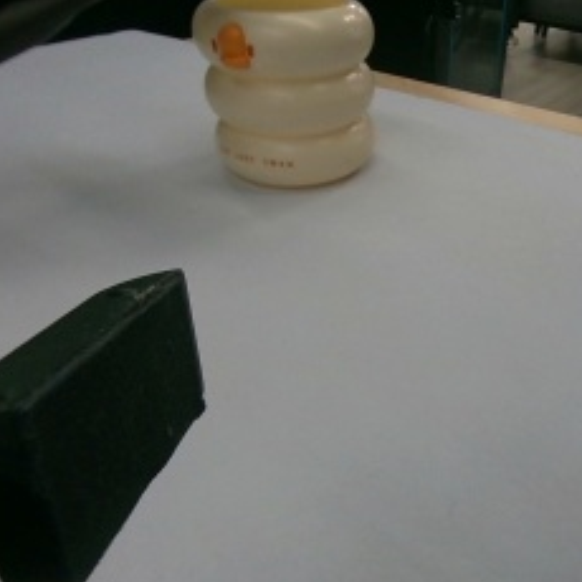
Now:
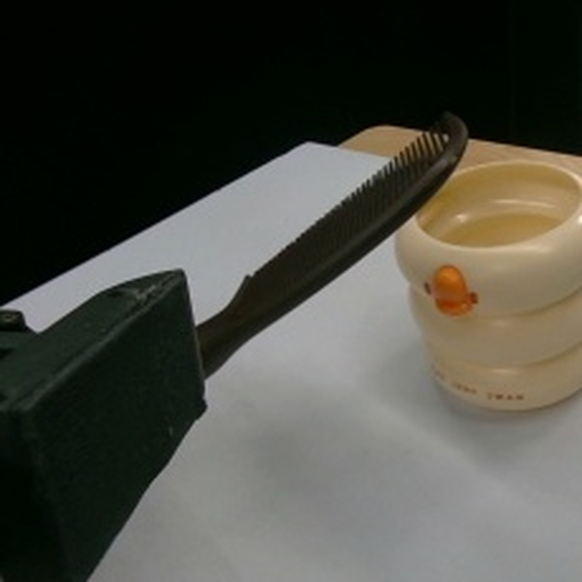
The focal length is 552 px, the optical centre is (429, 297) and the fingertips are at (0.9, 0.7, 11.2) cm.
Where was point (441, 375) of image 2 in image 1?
[227, 151]
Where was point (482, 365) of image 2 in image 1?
[260, 135]
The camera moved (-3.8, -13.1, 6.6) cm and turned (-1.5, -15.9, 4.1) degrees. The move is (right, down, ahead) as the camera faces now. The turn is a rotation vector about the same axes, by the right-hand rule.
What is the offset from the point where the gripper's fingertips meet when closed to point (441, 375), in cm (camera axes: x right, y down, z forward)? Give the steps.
In image 1: (227, 151)
Lens distortion: small
Corrected for the turn = (227, 151) rotated by (1.5, 15.9, -4.1) degrees = (378, 154)
Parallax in y = 154 − 375 = -221 px
Pixels from centre = 154 − 297 = -143 px
Depth = (focal length × move down − pixels from centre × move ahead) ÷ parallax = (552 × (-13.1) − (-143) × 6.6) ÷ (-221) = (-7231.2 − (-943.8)) ÷ (-221) = -6287.4 ÷ (-221) = 28.4 cm
Right of the camera = (x − centre x) × depth ÷ focal length = (441 − 429) × 28.4 ÷ 552 = 0.6 cm
Down from the camera = (y − centre y) × depth ÷ focal length = (375 − 297) × 28.4 ÷ 552 = 4.0 cm
From the fingertips = (right, down, depth) − fingertips = (0.6, 4.0, 28.4) − (0.9, 0.7, 11.2) = (-0.3, 3.3, 17.2) cm
Would closing now pinch that exact spot? no
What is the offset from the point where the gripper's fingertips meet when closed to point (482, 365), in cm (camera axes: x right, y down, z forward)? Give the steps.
In image 1: (260, 135)
Lens distortion: small
Corrected for the turn = (260, 135) rotated by (1.5, 15.9, -4.1) degrees = (406, 134)
Parallax in y = 134 − 365 = -231 px
Pixels from centre = 134 − 297 = -163 px
Depth = (focal length × move down − pixels from centre × move ahead) ÷ parallax = (552 × (-13.1) − (-163) × 6.6) ÷ (-231) = (-7231.2 − (-1075.8)) ÷ (-231) = -6155.4 ÷ (-231) = 26.6 cm
Right of the camera = (x − centre x) × depth ÷ focal length = (482 − 429) × 26.6 ÷ 552 = 2.6 cm
Down from the camera = (y − centre y) × depth ÷ focal length = (365 − 297) × 26.6 ÷ 552 = 3.3 cm
From the fingertips = (right, down, depth) − fingertips = (2.6, 3.3, 26.6) − (0.9, 0.7, 11.2) = (1.7, 2.6, 15.4) cm
Would closing now pinch that exact spot? no
